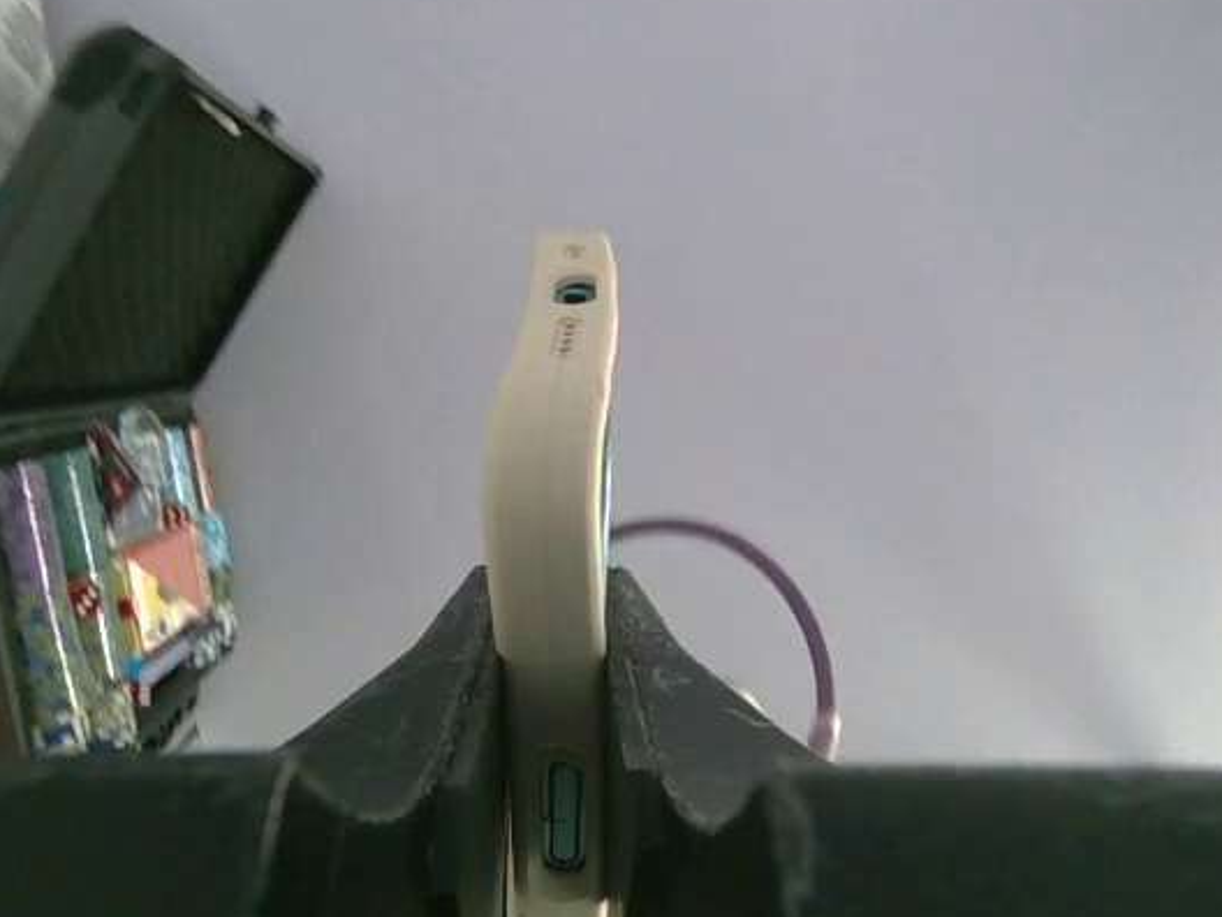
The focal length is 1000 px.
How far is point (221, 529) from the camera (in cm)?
79.8
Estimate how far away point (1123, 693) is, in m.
0.871
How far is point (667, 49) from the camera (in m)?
0.788
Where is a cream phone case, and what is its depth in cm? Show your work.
Position in the image: (554, 448)
Edge pixels: (492, 617), (605, 617)
Span in the image = 605 − 492 = 113 px
Real span ≈ 1.2 cm
Distance = focal length × real span / span in the image = 1000 × 1.2 / 113 = 10.6 cm
